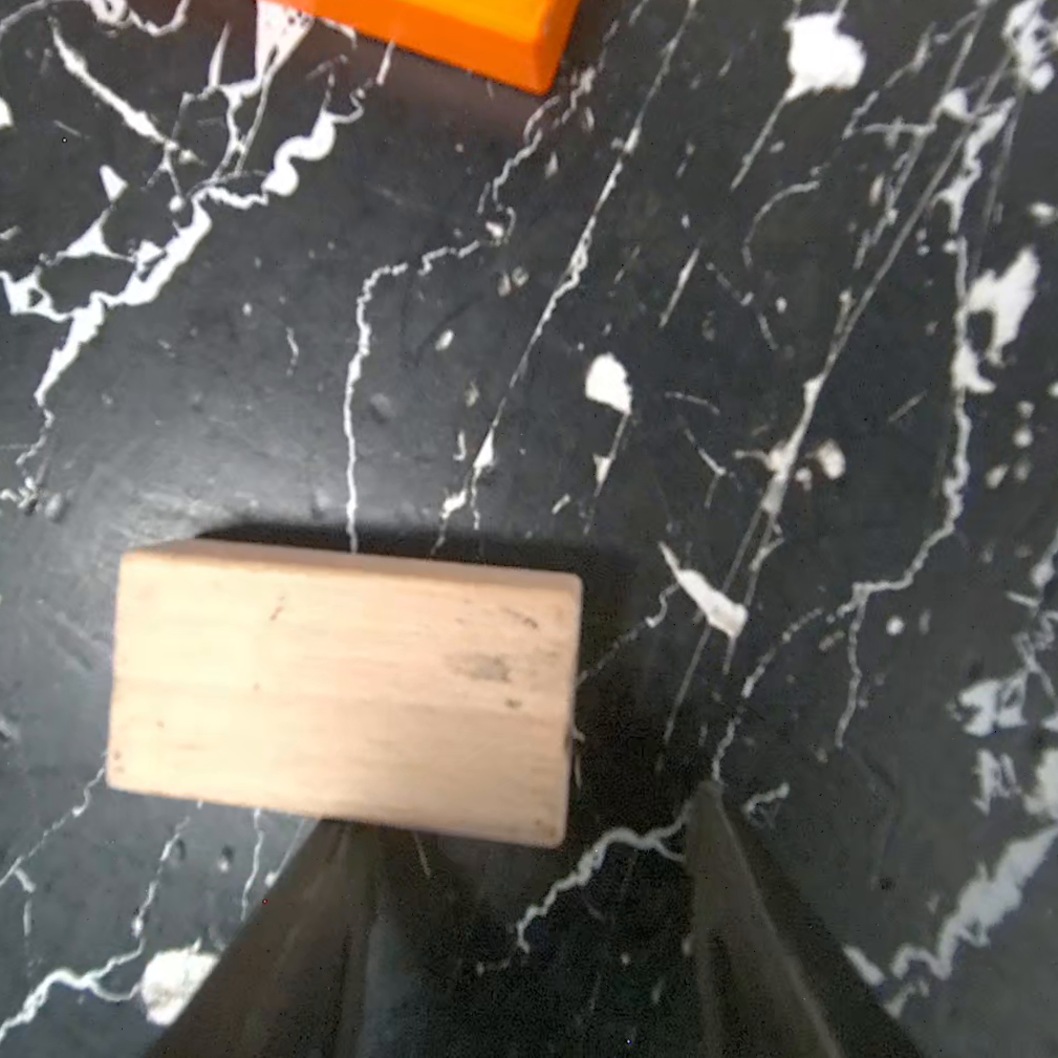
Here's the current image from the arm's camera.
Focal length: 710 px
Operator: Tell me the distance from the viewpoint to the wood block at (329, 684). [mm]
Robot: Maybe 80 millimeters.
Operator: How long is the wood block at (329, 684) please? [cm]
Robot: Around 5.3 centimeters, longest side.
